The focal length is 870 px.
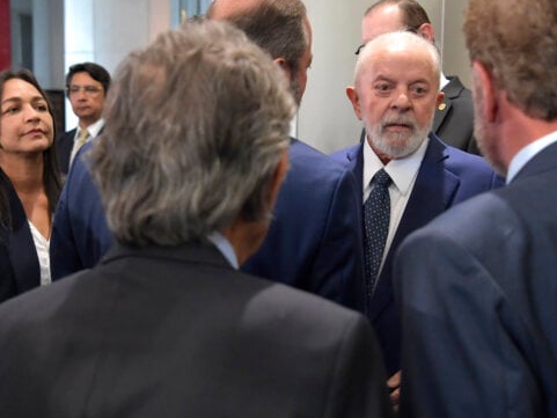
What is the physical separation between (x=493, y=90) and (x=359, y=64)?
1.62 metres

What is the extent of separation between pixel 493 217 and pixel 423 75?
1.65 metres

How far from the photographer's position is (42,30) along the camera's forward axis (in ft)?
61.1

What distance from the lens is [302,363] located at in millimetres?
1052

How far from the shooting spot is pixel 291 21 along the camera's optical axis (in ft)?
6.46

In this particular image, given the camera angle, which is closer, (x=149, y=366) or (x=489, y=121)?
(x=149, y=366)

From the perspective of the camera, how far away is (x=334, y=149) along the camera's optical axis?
16.3ft

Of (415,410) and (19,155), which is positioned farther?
(19,155)

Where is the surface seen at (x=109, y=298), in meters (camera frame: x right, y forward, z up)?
(-0.22, 1.13, -0.12)

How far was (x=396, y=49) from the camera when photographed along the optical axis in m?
2.81

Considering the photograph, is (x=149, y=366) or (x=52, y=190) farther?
(x=52, y=190)

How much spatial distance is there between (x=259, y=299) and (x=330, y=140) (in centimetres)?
388

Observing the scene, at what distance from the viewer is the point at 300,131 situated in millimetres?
4936

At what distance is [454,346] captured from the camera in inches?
46.4

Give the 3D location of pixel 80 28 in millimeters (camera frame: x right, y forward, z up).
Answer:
(-2637, 11739, 2411)

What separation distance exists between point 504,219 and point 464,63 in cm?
443

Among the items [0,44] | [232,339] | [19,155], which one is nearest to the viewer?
[232,339]

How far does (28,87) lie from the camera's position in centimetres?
359

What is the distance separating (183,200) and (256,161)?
121 millimetres

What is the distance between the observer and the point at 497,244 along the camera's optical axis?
118 centimetres

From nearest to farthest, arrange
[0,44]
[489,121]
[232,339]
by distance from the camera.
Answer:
[232,339]
[489,121]
[0,44]

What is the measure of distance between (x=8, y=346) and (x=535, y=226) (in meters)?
0.73

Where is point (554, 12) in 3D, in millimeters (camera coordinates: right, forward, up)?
(391, 1218, 279)
